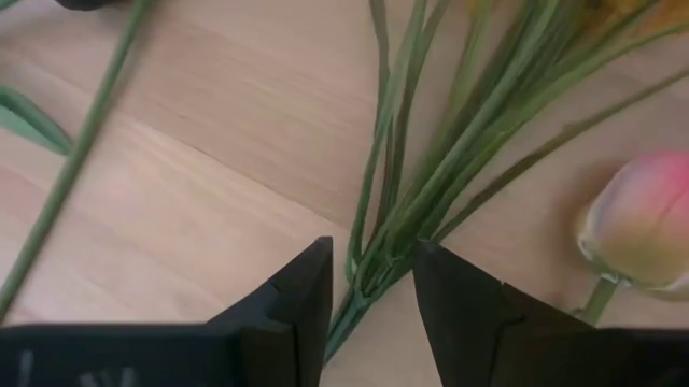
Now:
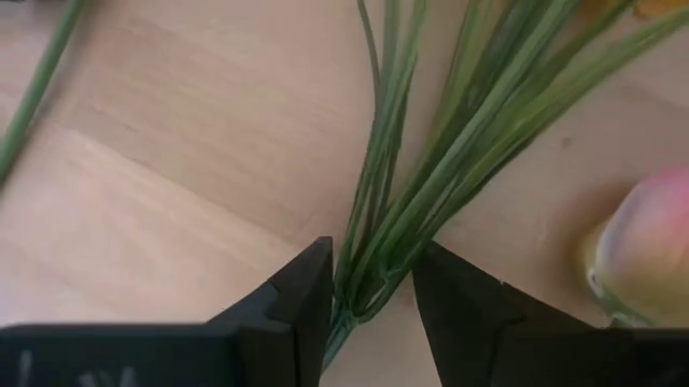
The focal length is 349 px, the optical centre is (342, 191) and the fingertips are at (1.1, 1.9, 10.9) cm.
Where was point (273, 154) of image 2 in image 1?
[304, 138]
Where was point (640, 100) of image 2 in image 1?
[633, 90]
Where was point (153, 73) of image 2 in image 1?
[202, 69]
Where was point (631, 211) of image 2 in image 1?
[617, 186]
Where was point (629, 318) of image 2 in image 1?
[613, 277]
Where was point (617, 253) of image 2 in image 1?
[604, 222]
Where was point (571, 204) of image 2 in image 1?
[568, 182]
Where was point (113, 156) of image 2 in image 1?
[171, 141]
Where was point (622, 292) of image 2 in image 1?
[608, 256]
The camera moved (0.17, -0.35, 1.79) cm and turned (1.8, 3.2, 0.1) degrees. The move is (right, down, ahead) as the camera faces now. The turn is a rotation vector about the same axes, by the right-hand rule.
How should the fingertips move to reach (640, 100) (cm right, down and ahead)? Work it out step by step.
In image 1: (633, 90)
Lens distortion: small
With the camera's turn undone = (633, 90) rotated by (-1.8, -3.2, -0.1) degrees = (599, 105)
Disparity in x = 599 − 640 = -41 px
Pixels from centre = 599 − 342 = 257 px
Depth = (focal length × move right − pixels from centre × move ahead) ÷ disparity = (349 × 0.17 − 257 × 1.79) ÷ (-41) = (59.33 − 460.03) ÷ (-41) = -400.7 ÷ (-41) = 9.8 cm
Right of the camera ≈ 8.5 cm
Down from the camera ≈ -2.6 cm
Offset = (right, down, depth) − fingertips = (8.5, -2.6, 9.8) − (1.1, 1.9, 10.9) = (7.4, -4.5, -1.1) cm
Between the fingers? no
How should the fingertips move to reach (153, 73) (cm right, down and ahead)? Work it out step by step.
In image 1: (202, 69)
Lens distortion: small
With the camera's turn undone = (202, 69) rotated by (-1.8, -3.2, -0.1) degrees = (180, 79)
Disparity in x = 180 − 153 = 27 px
Pixels from centre = 180 − 342 = -162 px
Depth = (focal length × move right − pixels from centre × move ahead) ÷ disparity = (349 × 0.17 − (-162) × 1.79) ÷ 27 = (59.33 − (-289.98)) ÷ 27 = 349.31 ÷ 27 = 12.9 cm
Right of the camera = (x − centre x) × depth ÷ focal length = (153 − 342) × 12.9 ÷ 349 = -7.0 cm
Down from the camera = (y − centre y) × depth ÷ focal length = (73 − 191) × 12.9 ÷ 349 = -4.4 cm
Offset = (right, down, depth) − fingertips = (-7.0, -4.4, 12.9) − (1.1, 1.9, 10.9) = (-8.1, -6.3, 2.0) cm
Between the fingers? no
